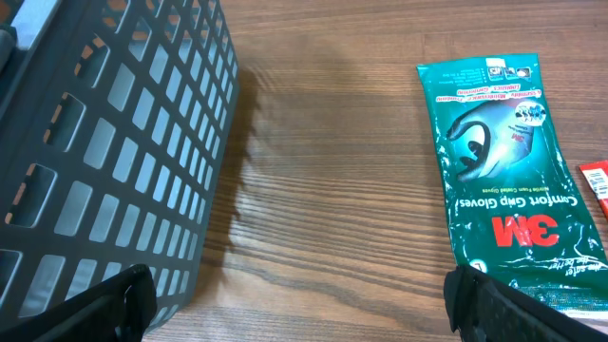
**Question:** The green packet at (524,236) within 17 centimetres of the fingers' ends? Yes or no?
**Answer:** no

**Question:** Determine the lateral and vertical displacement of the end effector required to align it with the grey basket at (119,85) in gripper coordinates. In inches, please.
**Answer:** To line the gripper up with the grey basket at (119,85) in its own frame, it should move 4.2 inches to the left and 1.5 inches up.

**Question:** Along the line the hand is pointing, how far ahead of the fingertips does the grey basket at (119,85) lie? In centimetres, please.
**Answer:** Roughly 11.0 centimetres.

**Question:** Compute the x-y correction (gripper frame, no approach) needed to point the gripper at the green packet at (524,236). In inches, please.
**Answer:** The gripper should go 8.5 inches to the right and 4.6 inches down.

